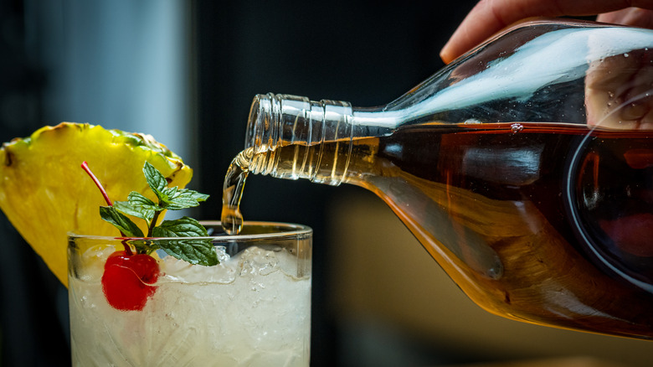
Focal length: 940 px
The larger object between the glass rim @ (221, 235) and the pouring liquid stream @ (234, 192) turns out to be the glass rim.
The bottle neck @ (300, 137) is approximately 28 millimetres in width.
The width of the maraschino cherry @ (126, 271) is 17 millimetres.
